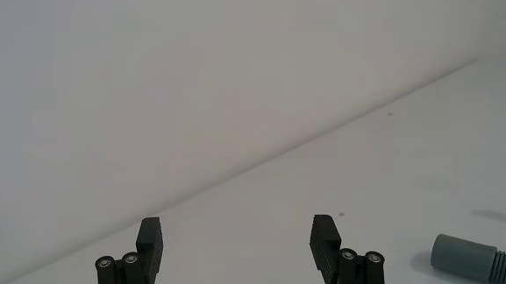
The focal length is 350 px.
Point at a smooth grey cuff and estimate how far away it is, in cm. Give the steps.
Location: (464, 257)
Opposite edges: (459, 274), (467, 241)
Span in pixels = √((467 - 459)² + (274 - 241)²) = 34 px
True span ≈ 2.5 cm
Distance from the camera = focal length × true span / span in pixels = 350 × 2.5 / 34 = 25.7 cm
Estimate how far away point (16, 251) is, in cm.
34.2
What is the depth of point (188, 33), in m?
0.337
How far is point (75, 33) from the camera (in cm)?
28.2
